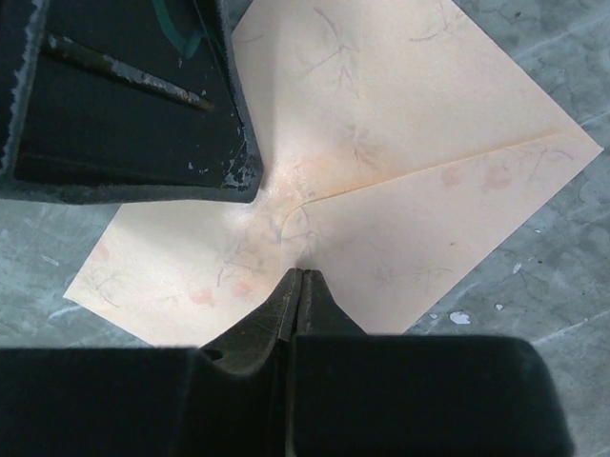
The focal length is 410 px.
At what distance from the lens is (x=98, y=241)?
0.496 feet

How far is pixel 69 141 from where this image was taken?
73 millimetres

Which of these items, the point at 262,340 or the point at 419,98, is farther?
the point at 419,98

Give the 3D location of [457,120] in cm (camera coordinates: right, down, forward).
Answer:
(4.8, -3.4, 12.8)

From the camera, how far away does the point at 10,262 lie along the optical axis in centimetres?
15.7

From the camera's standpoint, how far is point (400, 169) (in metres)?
0.135

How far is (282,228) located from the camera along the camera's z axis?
145mm

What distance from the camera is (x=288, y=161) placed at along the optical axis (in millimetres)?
135

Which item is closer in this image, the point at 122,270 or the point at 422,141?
the point at 422,141

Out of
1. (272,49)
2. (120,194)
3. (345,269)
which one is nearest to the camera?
(120,194)

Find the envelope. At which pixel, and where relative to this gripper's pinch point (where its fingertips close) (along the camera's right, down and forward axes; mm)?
(405, 143), offset (32, -45, -18)

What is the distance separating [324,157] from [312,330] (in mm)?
65

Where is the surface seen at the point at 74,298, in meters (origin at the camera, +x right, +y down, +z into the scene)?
(-0.088, 0.027, 0.161)

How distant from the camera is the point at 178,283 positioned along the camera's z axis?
0.156 metres

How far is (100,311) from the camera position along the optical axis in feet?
0.536

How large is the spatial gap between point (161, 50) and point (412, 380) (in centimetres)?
8.0

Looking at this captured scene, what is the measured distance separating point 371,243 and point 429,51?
0.211 feet

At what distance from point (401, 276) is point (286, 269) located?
0.139 ft
